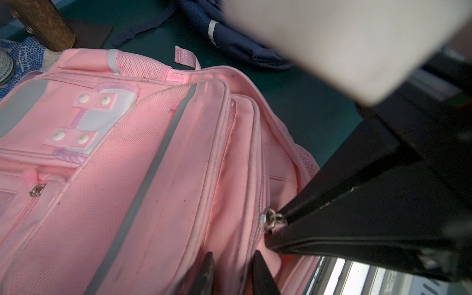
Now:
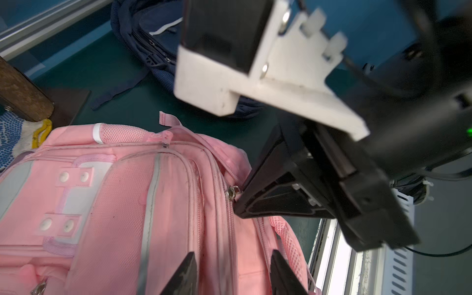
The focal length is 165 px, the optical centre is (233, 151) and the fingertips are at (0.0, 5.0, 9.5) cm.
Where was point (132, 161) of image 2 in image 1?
[166, 93]
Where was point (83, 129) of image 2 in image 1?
[96, 53]
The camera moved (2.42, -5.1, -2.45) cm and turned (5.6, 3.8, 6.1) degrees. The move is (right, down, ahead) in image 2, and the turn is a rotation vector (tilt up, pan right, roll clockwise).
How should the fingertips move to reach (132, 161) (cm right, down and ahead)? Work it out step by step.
Match in image 1: (166, 93)
Lens distortion: small, but non-square pixels can throw off triangulation
Depth by eye ~ 20.2 cm
Right of the camera = (x - centre x) * depth / focal length = (132 - 233) * 20.2 / 165 = -12.4 cm
Down from the camera = (y - centre y) * depth / focal length = (161 - 151) * 20.2 / 165 = 1.2 cm
From the fingertips = (right, down, depth) - fingertips = (-12.4, 1.2, 20.2) - (0.0, 5.0, 9.5) = (-12.4, -3.8, 10.7) cm
Would the fingertips close on that exact spot? no
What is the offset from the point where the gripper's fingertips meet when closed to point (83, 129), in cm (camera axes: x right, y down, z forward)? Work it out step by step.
Match in image 1: (96, 53)
Lens distortion: small, but non-square pixels can throw off triangulation
Depth by eye ~ 23.1 cm
Right of the camera = (x - centre x) * depth / focal length = (83 - 233) * 23.1 / 165 = -21.0 cm
Down from the camera = (y - centre y) * depth / focal length = (129 - 151) * 23.1 / 165 = -3.1 cm
From the fingertips = (right, down, depth) - fingertips = (-21.0, -3.1, 23.1) - (0.0, 5.0, 9.5) = (-21.0, -8.1, 13.6) cm
Would the fingertips close on that exact spot? no
